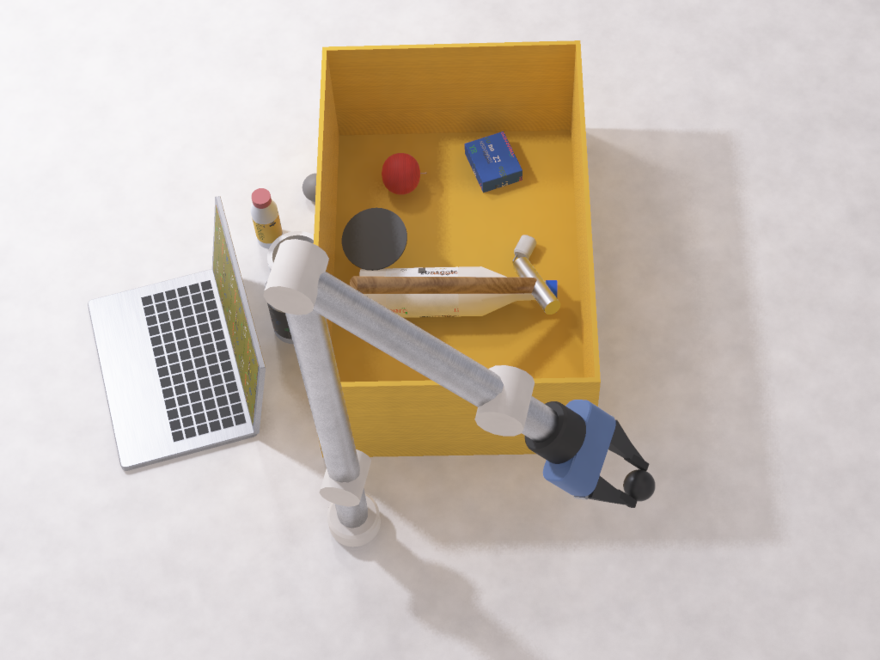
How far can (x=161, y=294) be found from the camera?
2.554 meters

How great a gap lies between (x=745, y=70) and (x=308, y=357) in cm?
118.8

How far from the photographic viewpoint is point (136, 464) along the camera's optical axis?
2407 mm

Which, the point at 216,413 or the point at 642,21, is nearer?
the point at 216,413

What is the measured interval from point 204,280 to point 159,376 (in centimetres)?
18.1

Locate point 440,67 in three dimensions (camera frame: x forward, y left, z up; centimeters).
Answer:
(256.1, -0.1, 41.3)

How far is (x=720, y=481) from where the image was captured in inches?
93.43

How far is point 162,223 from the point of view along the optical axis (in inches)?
103.85

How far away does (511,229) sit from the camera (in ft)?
8.548

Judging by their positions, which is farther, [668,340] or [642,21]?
[642,21]

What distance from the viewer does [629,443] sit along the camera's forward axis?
201.1 centimetres

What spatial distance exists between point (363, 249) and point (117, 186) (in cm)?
46.2

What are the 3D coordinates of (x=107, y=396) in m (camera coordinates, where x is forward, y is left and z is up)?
(2.466, 0.503, -0.101)

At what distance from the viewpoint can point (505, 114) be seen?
266.5 centimetres

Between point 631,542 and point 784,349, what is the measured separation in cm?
40.1

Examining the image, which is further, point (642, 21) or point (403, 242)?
point (642, 21)

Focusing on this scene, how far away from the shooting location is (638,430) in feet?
7.939
